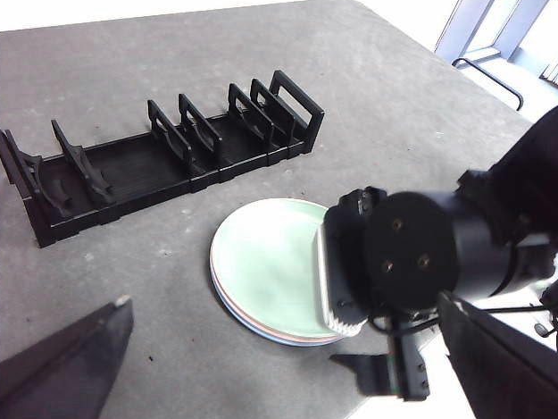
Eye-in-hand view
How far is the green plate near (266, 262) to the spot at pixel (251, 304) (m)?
0.063 m
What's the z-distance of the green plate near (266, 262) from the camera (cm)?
49.5 cm
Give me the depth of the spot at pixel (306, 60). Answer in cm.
86.3 cm
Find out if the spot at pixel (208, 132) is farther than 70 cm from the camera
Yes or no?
no
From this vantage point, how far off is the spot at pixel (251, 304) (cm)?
45.0 cm
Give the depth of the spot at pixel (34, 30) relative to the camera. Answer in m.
0.713 m
